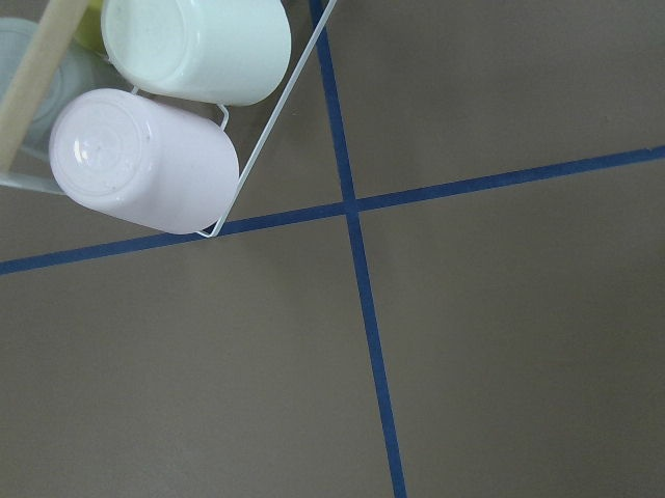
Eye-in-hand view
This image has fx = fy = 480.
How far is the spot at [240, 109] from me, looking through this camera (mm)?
381mm

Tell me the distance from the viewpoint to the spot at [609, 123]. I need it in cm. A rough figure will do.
37cm

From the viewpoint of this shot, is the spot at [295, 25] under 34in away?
yes

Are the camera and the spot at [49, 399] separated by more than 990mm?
no

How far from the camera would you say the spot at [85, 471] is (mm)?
401mm

